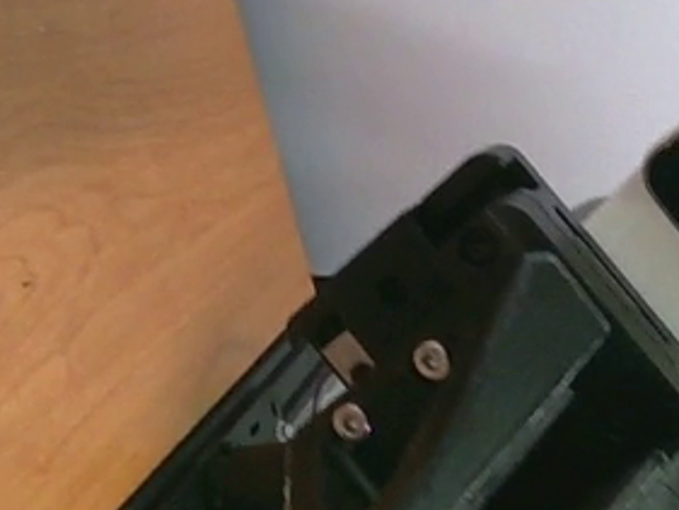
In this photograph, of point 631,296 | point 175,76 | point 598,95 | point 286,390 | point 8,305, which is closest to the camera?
point 631,296

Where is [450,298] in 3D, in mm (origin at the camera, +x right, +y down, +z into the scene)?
(21, 8, 179)

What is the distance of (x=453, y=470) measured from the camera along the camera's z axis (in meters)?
0.129

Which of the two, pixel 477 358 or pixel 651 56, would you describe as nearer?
pixel 477 358

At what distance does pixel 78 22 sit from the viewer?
561mm

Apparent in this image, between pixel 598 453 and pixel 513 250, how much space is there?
4.1cm

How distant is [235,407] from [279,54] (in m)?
0.339

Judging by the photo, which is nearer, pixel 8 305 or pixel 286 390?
pixel 8 305

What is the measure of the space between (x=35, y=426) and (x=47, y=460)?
18 millimetres

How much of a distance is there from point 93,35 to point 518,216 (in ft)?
1.502

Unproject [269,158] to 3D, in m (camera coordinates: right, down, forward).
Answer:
(-0.056, -0.079, 0.785)

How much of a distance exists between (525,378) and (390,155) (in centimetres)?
70.2

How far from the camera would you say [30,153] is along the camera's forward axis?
0.498 meters

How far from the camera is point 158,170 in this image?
61.5cm

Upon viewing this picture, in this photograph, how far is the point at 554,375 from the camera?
5.78 inches

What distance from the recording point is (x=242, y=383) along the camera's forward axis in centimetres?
66.7

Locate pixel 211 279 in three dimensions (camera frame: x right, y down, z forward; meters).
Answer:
(-0.086, 0.017, 0.657)

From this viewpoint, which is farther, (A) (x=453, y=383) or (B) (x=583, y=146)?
(B) (x=583, y=146)

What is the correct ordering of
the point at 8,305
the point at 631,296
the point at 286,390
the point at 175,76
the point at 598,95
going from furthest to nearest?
the point at 598,95 > the point at 286,390 > the point at 175,76 > the point at 8,305 > the point at 631,296

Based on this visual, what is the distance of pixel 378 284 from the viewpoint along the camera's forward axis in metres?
0.195

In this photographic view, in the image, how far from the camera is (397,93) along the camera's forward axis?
2.689ft

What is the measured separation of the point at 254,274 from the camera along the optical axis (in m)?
0.724

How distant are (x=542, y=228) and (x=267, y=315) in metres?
0.574
